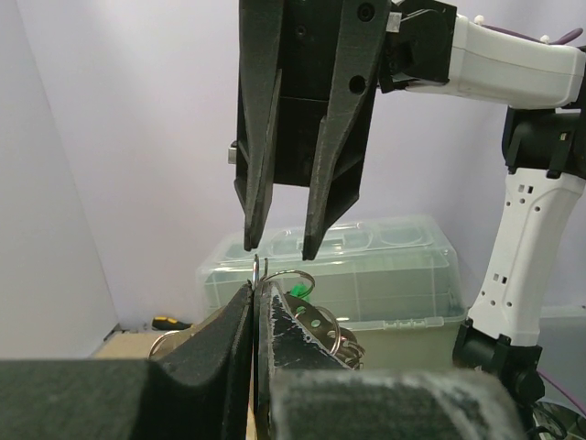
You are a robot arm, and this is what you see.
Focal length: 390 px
The spot at pixel (x=353, y=120) — depth? Give it in centimeters. A rough figure will do.

18

The spot at pixel (x=508, y=346) — depth? Give it in centimeters. A rough figure will do.

43

The spot at pixel (x=121, y=257) — depth? Give it in centimeters. A rough figure will do.

91

The spot at pixel (x=575, y=148) — depth? Give it in centimeters. A rough figure will do.

39

The spot at pixel (x=328, y=217) — depth? Give it in centimeters. A rough figure will do.

18

The spot at pixel (x=16, y=72) — depth? Give it in centimeters. A rough figure will do.

75

What's the camera depth reading for the spot at pixel (x=208, y=302)? Give it in centimeters. A rough figure will do.

64

